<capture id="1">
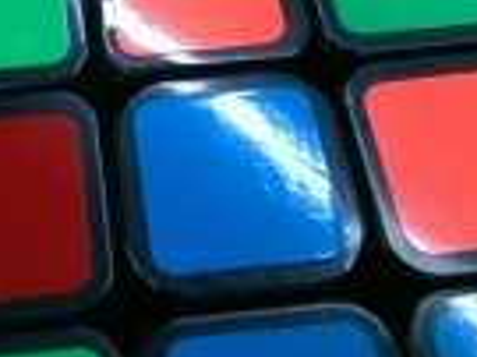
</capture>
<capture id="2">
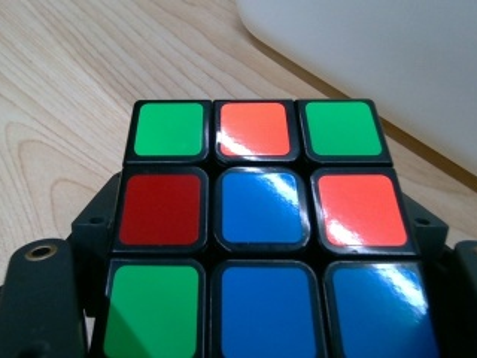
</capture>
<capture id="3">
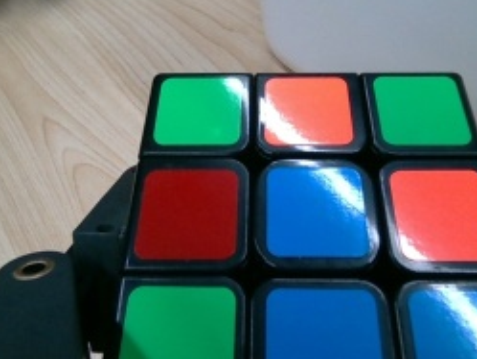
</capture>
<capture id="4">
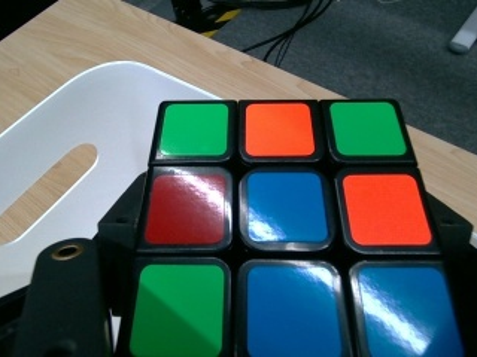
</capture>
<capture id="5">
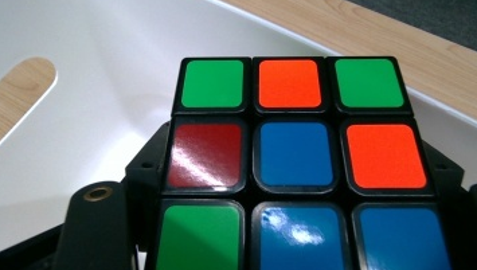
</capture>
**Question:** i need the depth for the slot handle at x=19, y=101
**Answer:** 299 millimeters

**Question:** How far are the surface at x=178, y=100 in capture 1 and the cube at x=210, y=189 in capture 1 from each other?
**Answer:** 8 millimeters

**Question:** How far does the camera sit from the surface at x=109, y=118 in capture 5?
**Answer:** 238 millimeters

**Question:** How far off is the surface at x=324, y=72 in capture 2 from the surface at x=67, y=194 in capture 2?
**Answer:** 127 millimeters

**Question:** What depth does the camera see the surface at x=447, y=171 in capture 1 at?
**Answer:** 61 millimeters

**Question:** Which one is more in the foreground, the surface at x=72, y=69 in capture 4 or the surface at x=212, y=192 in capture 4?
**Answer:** The surface at x=212, y=192 in capture 4

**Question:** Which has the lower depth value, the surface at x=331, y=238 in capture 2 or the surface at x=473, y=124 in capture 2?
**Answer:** The surface at x=331, y=238 in capture 2

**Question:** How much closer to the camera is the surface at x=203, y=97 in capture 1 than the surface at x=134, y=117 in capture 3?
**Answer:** 182 millimeters

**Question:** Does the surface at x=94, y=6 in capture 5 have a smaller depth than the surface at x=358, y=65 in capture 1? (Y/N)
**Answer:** N

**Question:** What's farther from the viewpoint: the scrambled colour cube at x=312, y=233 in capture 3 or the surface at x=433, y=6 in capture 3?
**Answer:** The surface at x=433, y=6 in capture 3

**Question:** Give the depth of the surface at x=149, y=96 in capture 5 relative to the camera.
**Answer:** 246 millimeters

